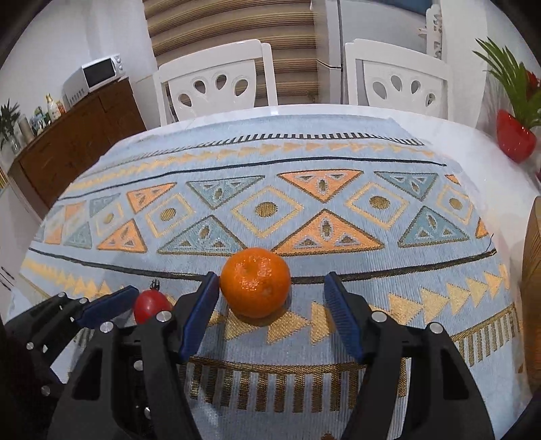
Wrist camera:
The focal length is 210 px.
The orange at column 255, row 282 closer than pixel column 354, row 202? yep
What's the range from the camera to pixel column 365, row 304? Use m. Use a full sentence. From the viewpoint of this photo, pixel column 365, row 304 is 0.081 m away.
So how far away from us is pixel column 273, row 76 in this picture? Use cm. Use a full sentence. In this image, the depth of pixel column 273, row 76 is roughly 45.9 cm.
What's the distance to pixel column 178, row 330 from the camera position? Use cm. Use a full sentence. Pixel column 178, row 330 sits 7.0 cm from the camera.
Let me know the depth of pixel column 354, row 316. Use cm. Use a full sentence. Pixel column 354, row 316 has a depth from the camera of 7.4 cm.
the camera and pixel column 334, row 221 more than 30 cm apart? nope
